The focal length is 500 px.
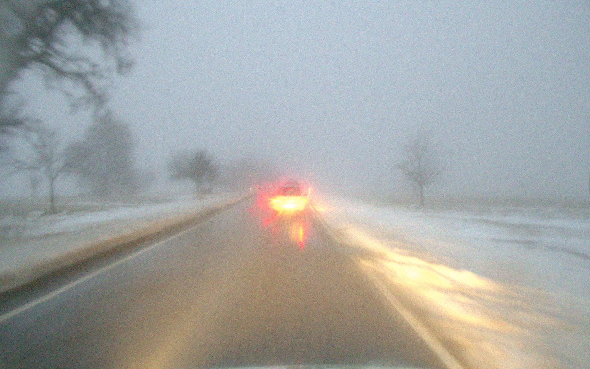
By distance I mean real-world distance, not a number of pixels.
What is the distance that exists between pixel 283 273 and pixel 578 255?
8.48 metres

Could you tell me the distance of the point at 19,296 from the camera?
6754mm

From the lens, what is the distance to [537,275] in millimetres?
8653

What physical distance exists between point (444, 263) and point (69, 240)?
8.87m

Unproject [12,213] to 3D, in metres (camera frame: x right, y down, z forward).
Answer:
(-7.29, 0.76, 12.57)

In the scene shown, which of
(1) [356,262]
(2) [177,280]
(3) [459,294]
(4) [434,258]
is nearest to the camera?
(3) [459,294]

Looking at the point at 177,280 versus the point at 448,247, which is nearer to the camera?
the point at 177,280

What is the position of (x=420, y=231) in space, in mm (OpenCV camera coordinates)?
(4462, 1746, 18282)

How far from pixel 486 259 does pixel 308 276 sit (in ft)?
15.1

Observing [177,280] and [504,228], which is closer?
[177,280]

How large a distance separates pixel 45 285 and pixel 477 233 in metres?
16.3

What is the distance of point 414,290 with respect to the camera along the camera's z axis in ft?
24.3

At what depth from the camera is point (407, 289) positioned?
24.3 feet

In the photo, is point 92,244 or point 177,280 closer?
point 177,280

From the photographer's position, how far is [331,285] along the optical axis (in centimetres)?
750

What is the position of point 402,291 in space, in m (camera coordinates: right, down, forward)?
(1.50, 1.53, 7.26)

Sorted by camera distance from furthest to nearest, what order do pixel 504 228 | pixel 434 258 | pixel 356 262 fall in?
pixel 504 228, pixel 356 262, pixel 434 258

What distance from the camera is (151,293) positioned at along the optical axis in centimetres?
691

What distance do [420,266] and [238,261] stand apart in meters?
3.43

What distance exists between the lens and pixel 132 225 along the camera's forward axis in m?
16.5

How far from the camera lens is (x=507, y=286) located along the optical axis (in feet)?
24.6

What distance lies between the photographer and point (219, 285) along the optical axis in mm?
7469

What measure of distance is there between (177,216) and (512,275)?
14.4 meters
